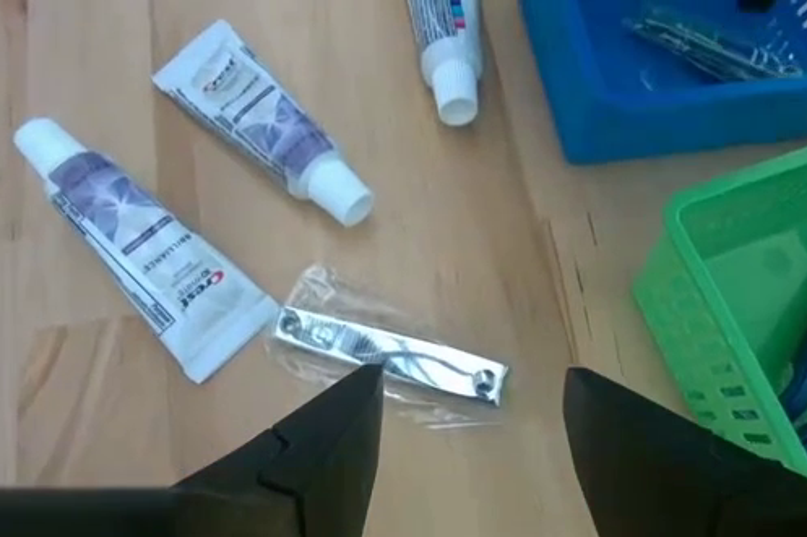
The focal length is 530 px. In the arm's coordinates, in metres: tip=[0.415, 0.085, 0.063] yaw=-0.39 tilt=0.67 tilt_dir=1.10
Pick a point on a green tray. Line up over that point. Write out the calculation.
Green tray: pixel (763, 309)
Going straight down, the gripper lands at: (451, 416)
Offset right in the picture ≈ 0.120 m
Offset up in the picture ≈ 0.041 m
Picture right, in the arm's axes = (cos(yaw), sin(yaw)) = (cos(-0.39), sin(-0.39)) = (0.925, -0.380)
Picture up, in the arm's axes = (-sin(yaw), cos(yaw)) = (0.380, 0.925)
Move = offset right * picture right + offset up * picture up = 0.120 * (0.925, -0.380) + 0.041 * (0.380, 0.925) = (0.127, -0.008) m
Goal = tip + move = (0.415, 0.085) + (0.127, -0.008) = (0.542, 0.077) m
Length of the move = sqrt(0.127^2 + (-0.008)^2) = 0.127 m
Lined up before moving (within 0.02 m)? 0.127 >= 0.02, so no
